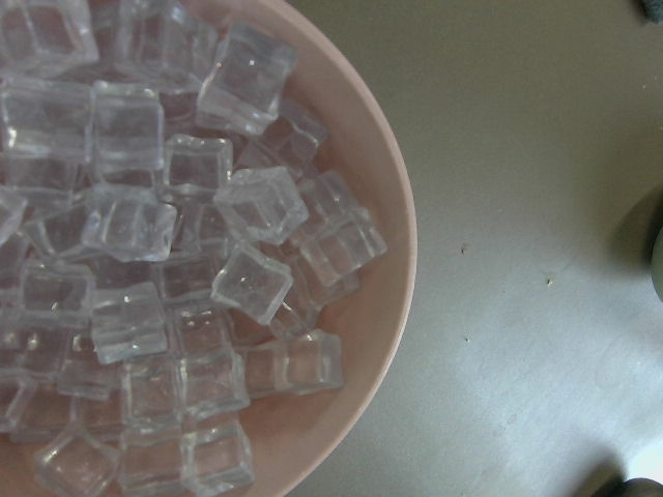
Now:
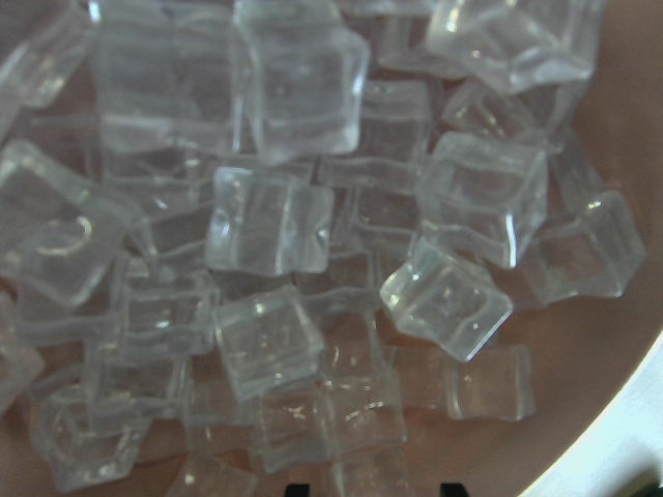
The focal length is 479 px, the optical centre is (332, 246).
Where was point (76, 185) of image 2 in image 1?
out of view
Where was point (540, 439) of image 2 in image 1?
[357, 387]
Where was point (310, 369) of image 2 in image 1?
[163, 348]
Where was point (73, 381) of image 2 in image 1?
out of view
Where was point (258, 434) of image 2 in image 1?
[132, 406]
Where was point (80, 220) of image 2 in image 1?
out of view
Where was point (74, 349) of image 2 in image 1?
out of view
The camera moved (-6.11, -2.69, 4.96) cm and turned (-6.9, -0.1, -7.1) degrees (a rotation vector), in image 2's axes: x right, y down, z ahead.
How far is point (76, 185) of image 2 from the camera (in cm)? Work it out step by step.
In image 1: out of view, so can't triangulate
Estimated depth ≈ 10.6 cm
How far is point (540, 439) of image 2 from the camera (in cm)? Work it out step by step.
In image 1: (357, 387)
Lens distortion: small
Corrected for the turn = (357, 387) rotated by (6.9, 0.1, 7.1) degrees = (344, 328)
Disparity in x = 344 - 540 = -196 px
Pixels from centre = 344 - 332 = 12 px
Depth = (focal length × move right - pixels from centre × move ahead) / disparity = (479 × (-6.11) - 12 × 4.96) / (-196) = (-2926.69 - 59.52) / (-196) = -2986.21 / (-196) = 15.2 cm
